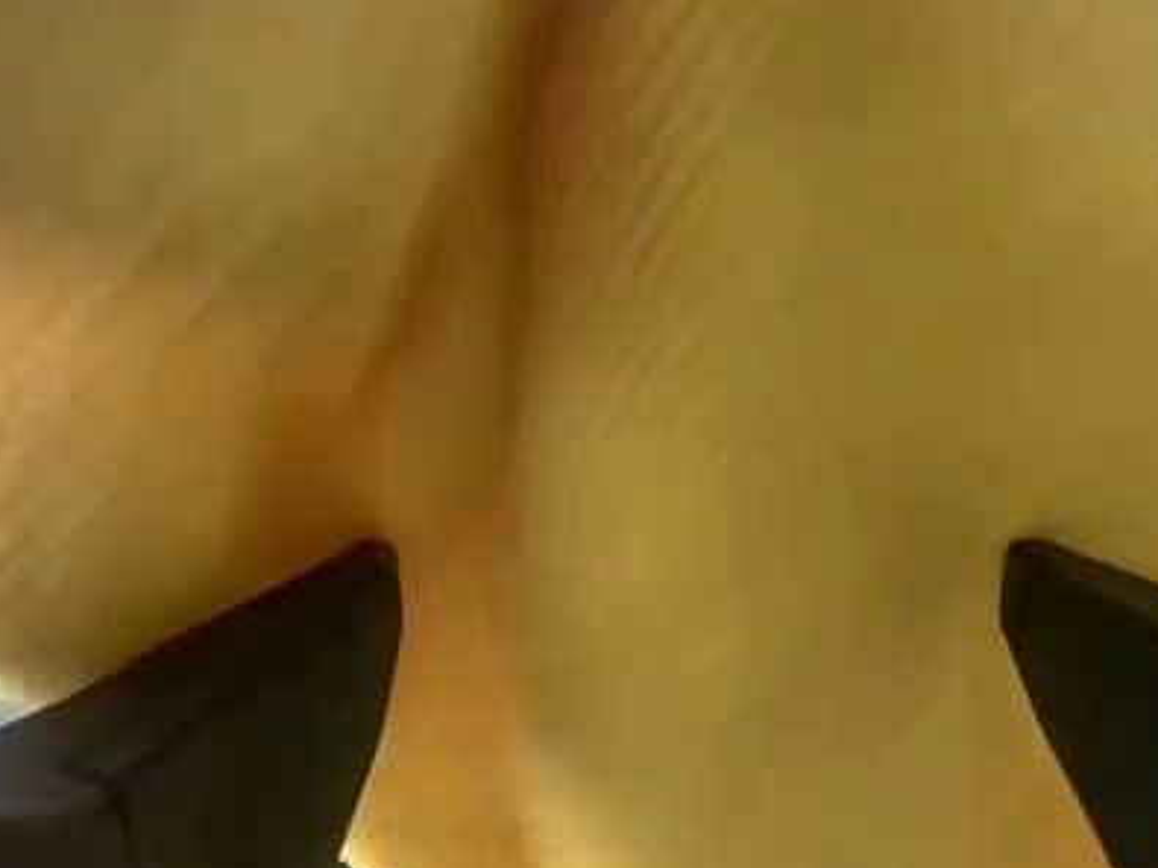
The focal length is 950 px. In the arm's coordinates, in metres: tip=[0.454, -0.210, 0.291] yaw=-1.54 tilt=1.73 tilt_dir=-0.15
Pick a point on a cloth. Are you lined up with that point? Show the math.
Cloth: at (693, 318)
Where the gripper would land if lowered vertically: (906, 735)
Offset right in the picture ≈ 0.020 m, after correcting for the viewing angle (in raw pixels, the point is left of the landing spot)
Offset up in the picture ≈ -0.011 m, after correcting for the viewing angle (in raw pixels, the point is above the landing spot)
Picture right, in the arm's axes = (cos(yaw), sin(yaw)) = (cos(-1.54), sin(-1.54)) = (0.031, -1.000)
Picture up, in the arm's axes = (-sin(yaw), cos(yaw)) = (1.000, 0.031)
Move = offset right × picture right + offset up × picture up = 0.020 × (0.031, -1.000) + (-0.011) × (1.000, 0.031) = (-0.010, -0.020) m
Goal = tip + move = (0.454, -0.210) + (-0.010, -0.020) = (0.444, -0.230) m
Length of the move = √((-0.010)² + (-0.020)²) = 0.022 m
Lined up (within 0.02 m)? 0.022 ≥ 0.02, so no
